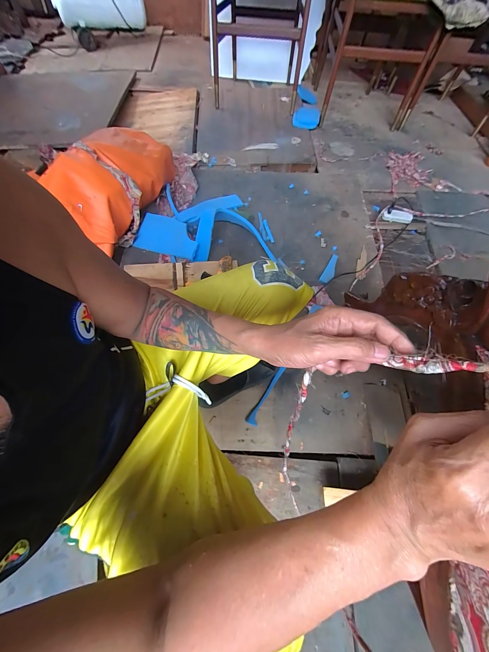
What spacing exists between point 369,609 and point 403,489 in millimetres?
708

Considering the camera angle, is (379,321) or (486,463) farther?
(379,321)

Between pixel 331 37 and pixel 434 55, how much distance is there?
63.3 cm

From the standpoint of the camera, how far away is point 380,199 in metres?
1.202

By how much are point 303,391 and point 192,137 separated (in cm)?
160.2

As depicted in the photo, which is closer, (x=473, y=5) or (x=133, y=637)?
(x=133, y=637)

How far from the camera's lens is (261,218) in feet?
3.417

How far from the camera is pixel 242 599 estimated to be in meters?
0.192

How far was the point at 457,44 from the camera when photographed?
1.466 metres

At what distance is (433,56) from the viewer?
1233 millimetres

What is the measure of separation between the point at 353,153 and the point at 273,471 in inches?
61.00

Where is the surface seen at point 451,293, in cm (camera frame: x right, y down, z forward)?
(19.8, -3.1, 23.9)

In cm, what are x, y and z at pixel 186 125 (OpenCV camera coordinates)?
(-33.7, -115.7, 143.9)

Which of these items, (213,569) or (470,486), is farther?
(213,569)

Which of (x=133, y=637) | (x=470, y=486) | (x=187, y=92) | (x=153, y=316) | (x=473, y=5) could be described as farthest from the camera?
(x=187, y=92)

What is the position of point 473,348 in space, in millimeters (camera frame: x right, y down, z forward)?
(197, 19, 215)

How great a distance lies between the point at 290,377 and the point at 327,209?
2.522 feet

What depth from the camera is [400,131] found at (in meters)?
1.472

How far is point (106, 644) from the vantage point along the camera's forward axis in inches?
6.78

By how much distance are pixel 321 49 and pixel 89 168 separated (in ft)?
6.051

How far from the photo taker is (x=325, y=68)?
1.898 meters

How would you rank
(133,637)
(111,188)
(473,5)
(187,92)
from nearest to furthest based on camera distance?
1. (133,637)
2. (111,188)
3. (473,5)
4. (187,92)

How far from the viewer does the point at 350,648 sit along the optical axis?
0.545 metres
